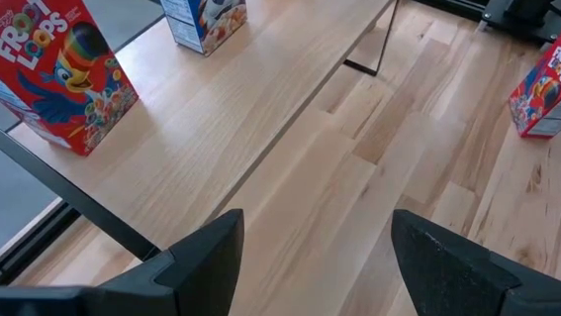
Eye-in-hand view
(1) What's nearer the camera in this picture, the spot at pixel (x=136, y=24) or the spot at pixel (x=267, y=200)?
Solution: The spot at pixel (x=267, y=200)
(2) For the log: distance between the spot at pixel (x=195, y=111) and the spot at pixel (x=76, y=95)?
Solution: 0.088 m
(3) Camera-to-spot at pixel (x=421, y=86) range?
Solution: 0.494 m
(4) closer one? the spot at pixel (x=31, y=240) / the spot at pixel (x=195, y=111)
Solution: The spot at pixel (x=195, y=111)
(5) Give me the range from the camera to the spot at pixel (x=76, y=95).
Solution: 0.239 m
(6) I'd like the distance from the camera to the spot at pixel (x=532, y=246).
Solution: 0.355 m
